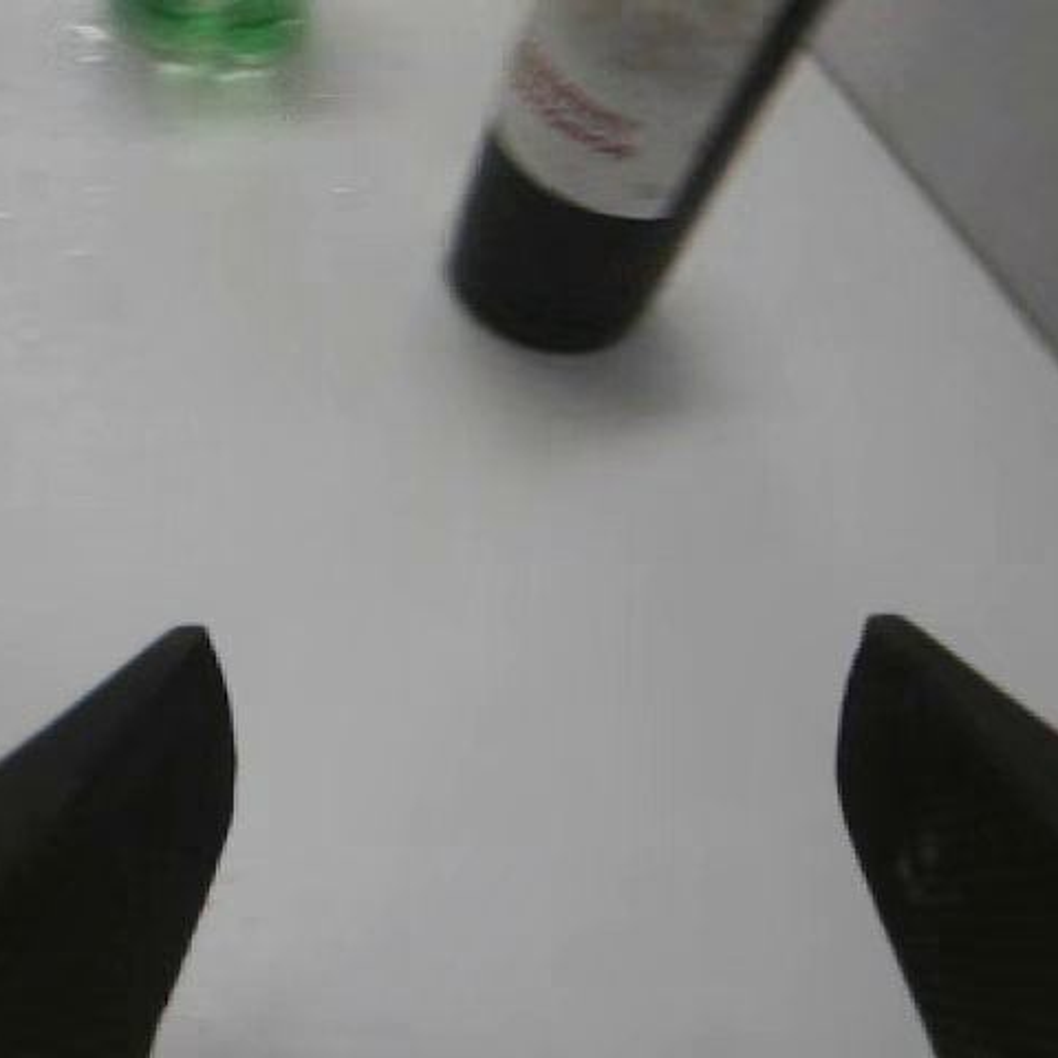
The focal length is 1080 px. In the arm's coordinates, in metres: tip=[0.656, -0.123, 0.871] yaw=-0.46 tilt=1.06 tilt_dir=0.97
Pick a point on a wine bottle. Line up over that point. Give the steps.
Wine bottle: at (607, 164)
Going straight down, the gripper lands at: (407, 930)
Gap right in the picture ≈ 0.028 m
Gap up in the picture ≈ 0.155 m
Picture right, in the arm's axes = (cos(yaw), sin(yaw)) = (cos(-0.46), sin(-0.46)) = (0.896, -0.444)
Picture up, in the arm's axes = (-sin(yaw), cos(yaw)) = (0.444, 0.896)
Move = gap right × picture right + gap up × picture up = 0.028 × (0.896, -0.444) + 0.155 × (0.444, 0.896) = (0.094, 0.126) m
Goal = tip + move = (0.656, -0.123) + (0.094, 0.126) = (0.750, 0.003) m
Distance to move = √(0.094² + 0.126²) = 0.157 m
Lined up before moving (within 0.02 m)? 0.157 ≥ 0.02, so no
